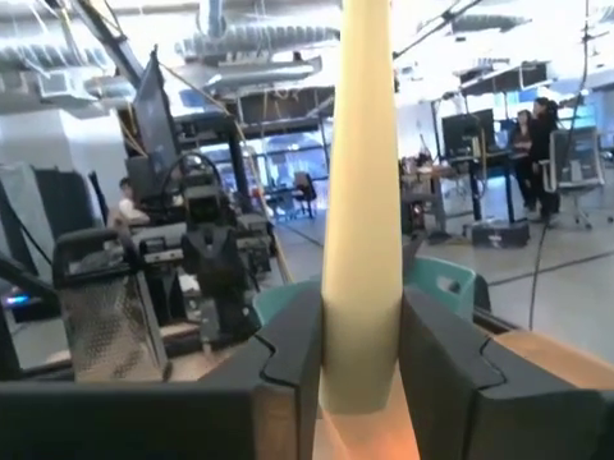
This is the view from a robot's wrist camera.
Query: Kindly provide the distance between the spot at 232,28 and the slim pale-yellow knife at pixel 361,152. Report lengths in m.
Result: approx. 4.611 m
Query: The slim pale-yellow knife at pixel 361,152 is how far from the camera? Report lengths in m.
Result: approx. 0.101 m
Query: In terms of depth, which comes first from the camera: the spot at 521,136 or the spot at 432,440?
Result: the spot at 432,440
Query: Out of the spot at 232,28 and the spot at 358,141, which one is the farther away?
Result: the spot at 232,28
